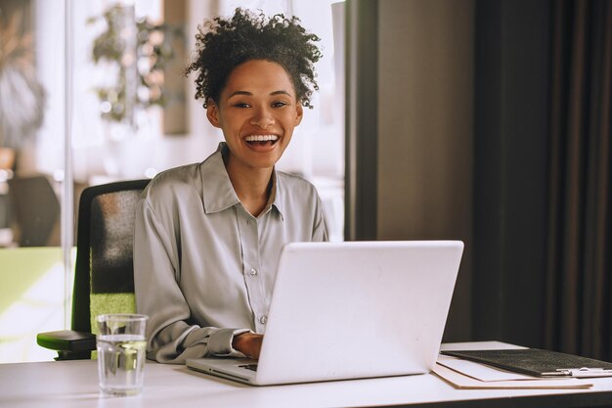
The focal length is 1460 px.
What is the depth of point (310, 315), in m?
2.084
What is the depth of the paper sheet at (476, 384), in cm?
211.0
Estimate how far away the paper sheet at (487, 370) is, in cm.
221.5
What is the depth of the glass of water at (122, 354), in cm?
202.4
